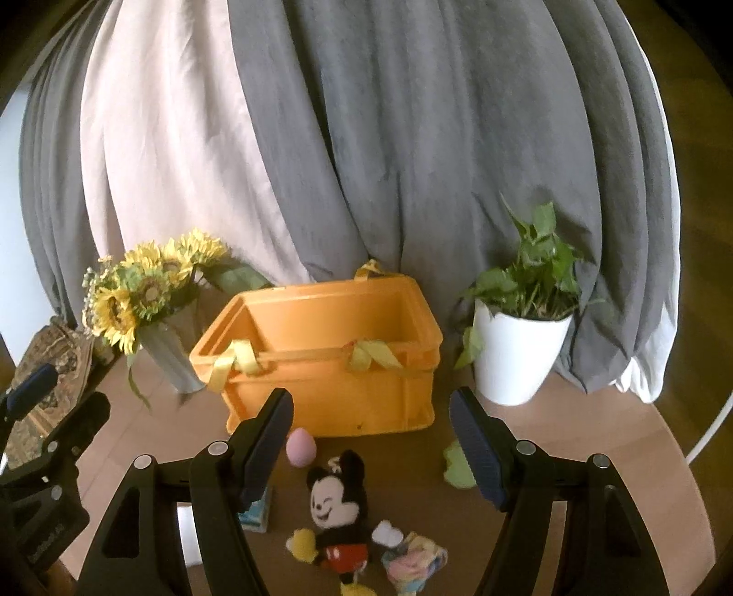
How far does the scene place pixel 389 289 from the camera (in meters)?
0.438

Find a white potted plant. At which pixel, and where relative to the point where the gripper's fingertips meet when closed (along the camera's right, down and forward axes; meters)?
(518, 359), offset (0.183, 0.018, 0.186)

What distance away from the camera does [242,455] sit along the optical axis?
69 mm

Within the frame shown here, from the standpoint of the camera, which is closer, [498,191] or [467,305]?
[498,191]

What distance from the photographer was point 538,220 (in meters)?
0.304

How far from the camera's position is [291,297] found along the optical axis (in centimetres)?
43.6

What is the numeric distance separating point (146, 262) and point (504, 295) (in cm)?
47.2

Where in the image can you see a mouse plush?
(339, 508)

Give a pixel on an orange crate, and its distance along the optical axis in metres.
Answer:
(329, 390), 0.313 metres

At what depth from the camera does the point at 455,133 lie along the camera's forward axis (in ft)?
0.992

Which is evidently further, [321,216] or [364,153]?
[321,216]

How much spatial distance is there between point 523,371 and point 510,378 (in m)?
0.022

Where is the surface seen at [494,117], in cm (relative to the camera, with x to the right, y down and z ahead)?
(18.3, -29.4, 31.4)

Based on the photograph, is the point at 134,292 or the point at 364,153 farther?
the point at 364,153

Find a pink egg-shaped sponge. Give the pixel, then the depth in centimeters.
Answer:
[300,447], 30.3 centimeters

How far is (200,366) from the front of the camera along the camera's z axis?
0.915 feet

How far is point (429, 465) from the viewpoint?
0.303 metres

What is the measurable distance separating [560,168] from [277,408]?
413mm

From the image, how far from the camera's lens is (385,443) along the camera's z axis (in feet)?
1.109

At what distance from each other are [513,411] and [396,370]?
21.5 cm

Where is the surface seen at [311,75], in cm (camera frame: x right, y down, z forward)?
(-8.8, -35.8, 30.2)
